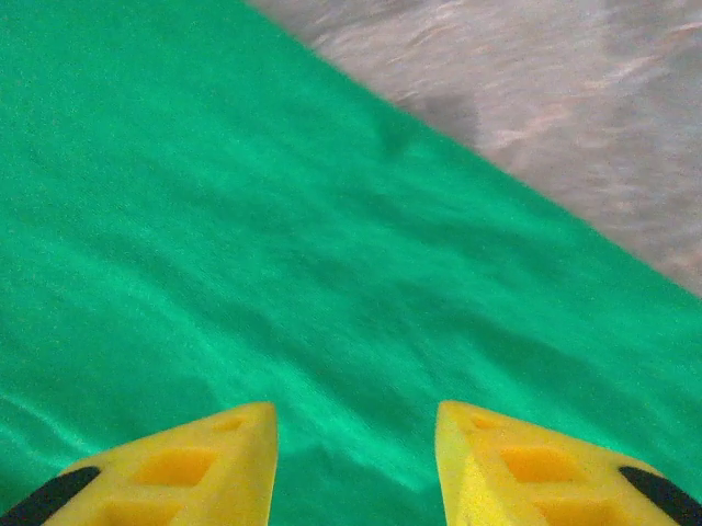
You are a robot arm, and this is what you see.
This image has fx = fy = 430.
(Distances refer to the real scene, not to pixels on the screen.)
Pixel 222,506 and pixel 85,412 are 10.3 centimeters apart.
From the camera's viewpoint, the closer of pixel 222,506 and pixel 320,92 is pixel 222,506.
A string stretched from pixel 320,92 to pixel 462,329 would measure 7.0 centimeters.
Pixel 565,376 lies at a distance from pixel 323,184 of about 8.0 centimeters.
